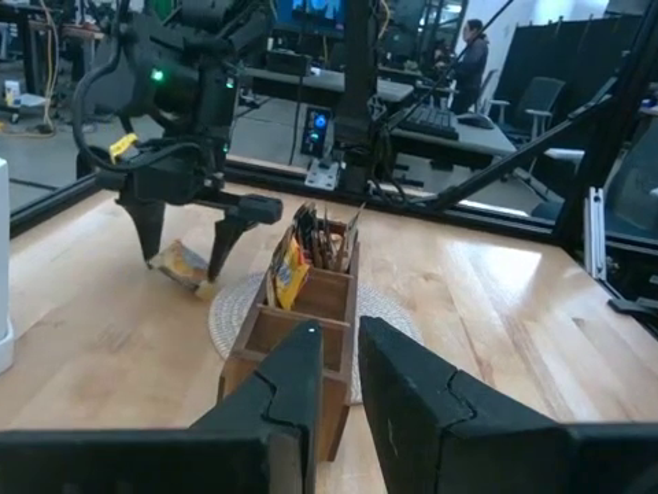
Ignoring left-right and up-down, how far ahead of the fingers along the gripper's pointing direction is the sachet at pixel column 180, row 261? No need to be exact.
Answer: 0.31 m
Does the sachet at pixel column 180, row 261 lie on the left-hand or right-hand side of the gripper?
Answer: Left
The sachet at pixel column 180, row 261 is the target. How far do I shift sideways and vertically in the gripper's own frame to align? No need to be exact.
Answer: Left: 0.13 m, down: 0.10 m
